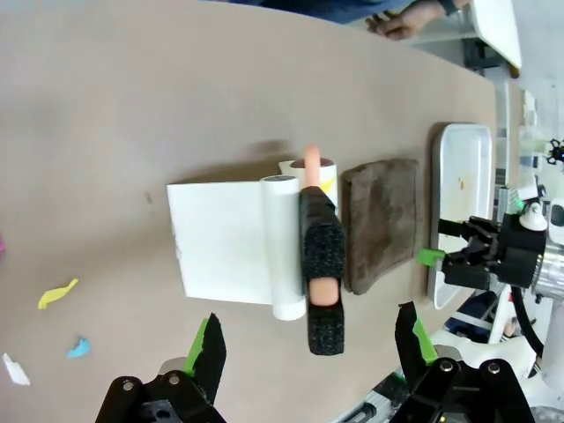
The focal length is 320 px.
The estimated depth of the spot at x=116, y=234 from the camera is 23.3 centimetres.
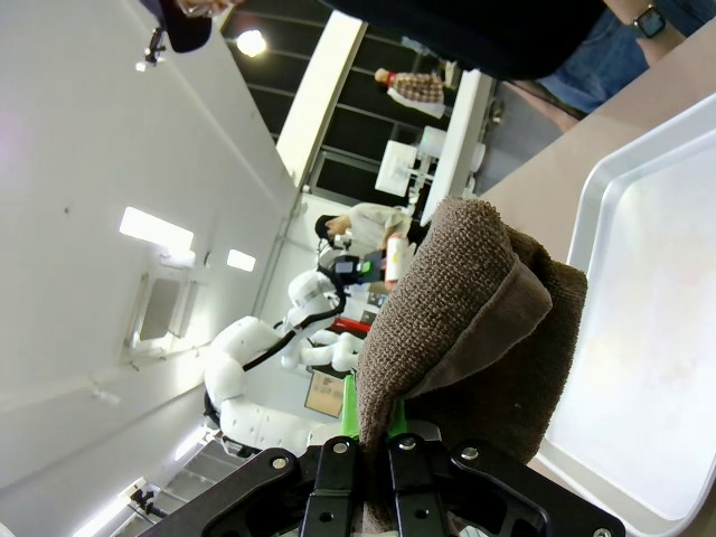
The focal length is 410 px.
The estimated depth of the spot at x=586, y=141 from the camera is 52.9 centimetres.
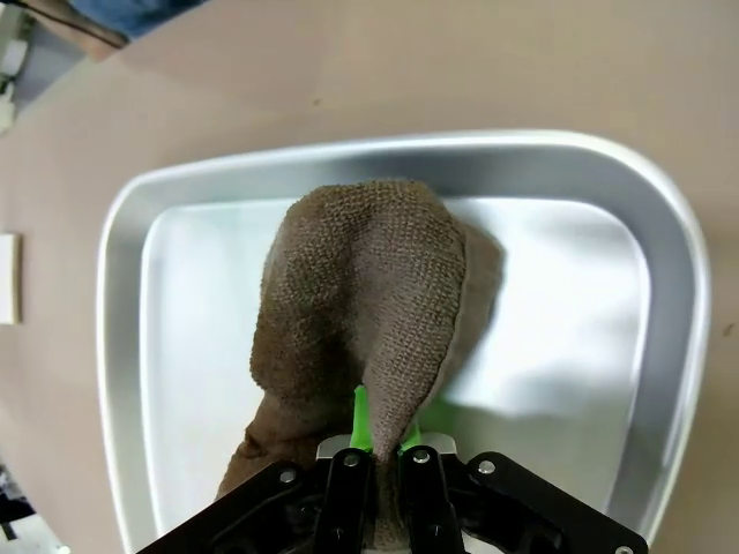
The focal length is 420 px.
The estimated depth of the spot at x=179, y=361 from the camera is 22.3 centimetres.
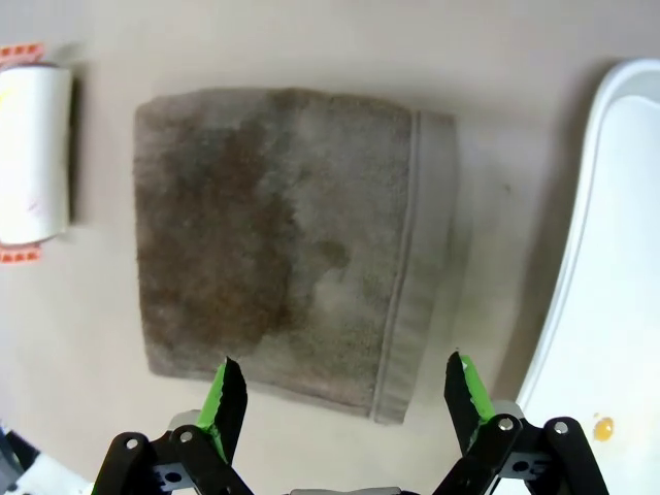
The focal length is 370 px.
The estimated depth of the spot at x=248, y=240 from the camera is 18.3 centimetres.
